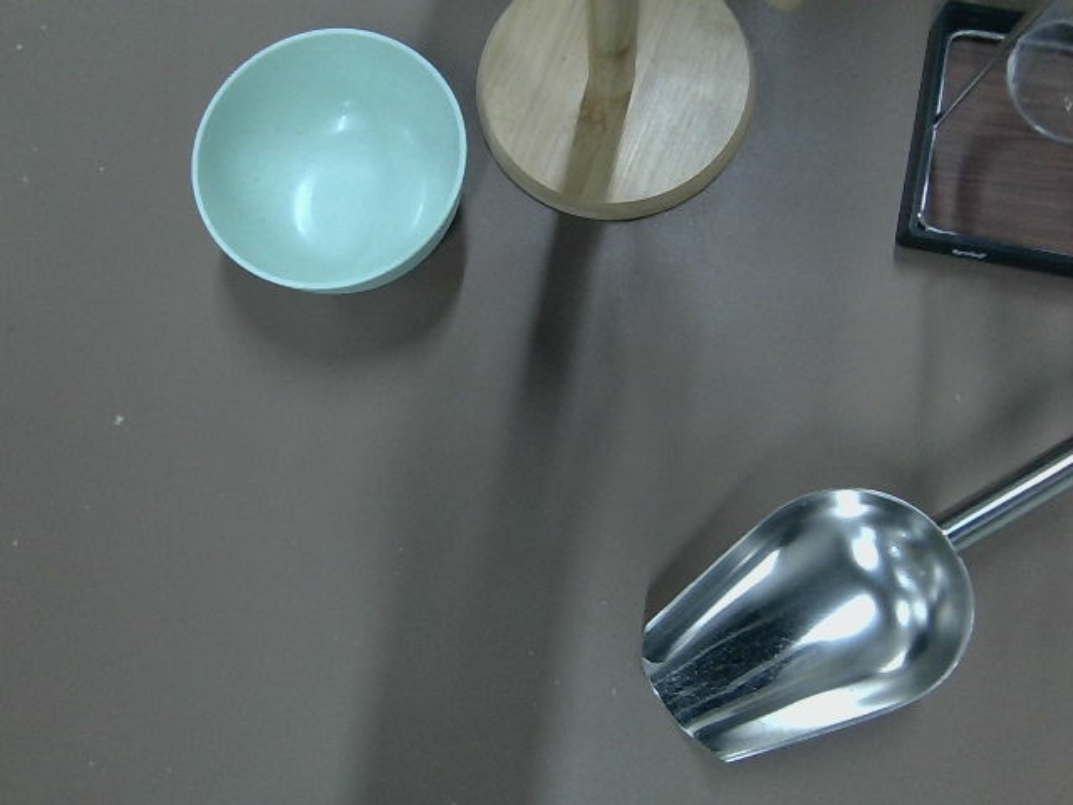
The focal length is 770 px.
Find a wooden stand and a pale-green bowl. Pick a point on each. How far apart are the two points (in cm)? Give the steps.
Wooden stand: pixel (616, 101), depth ~ 41.2 cm
Pale-green bowl: pixel (329, 160), depth ~ 42.3 cm
Difference across the image ~ 15.8 cm
Depth difference = 42.3 - 41.2 = 1.1 cm
Distance = sqrt(difference across the image**2 + depth difference**2) = sqrt(15.8**2 + 1.1**2) = 15.8 cm
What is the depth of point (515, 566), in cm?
38.9
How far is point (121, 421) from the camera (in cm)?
41.7
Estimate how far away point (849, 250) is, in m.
0.40
